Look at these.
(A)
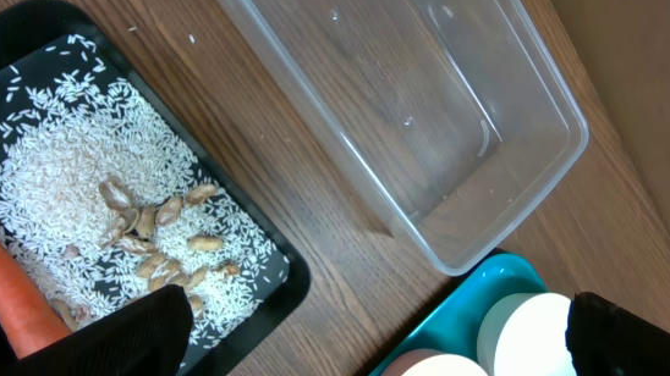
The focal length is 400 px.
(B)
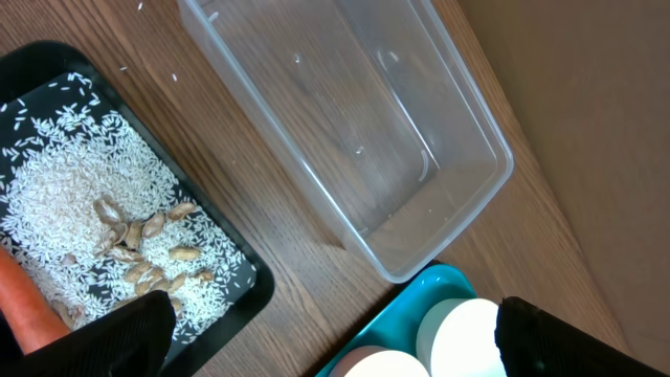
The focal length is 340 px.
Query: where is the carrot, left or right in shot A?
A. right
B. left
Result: B.
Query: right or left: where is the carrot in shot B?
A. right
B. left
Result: B.
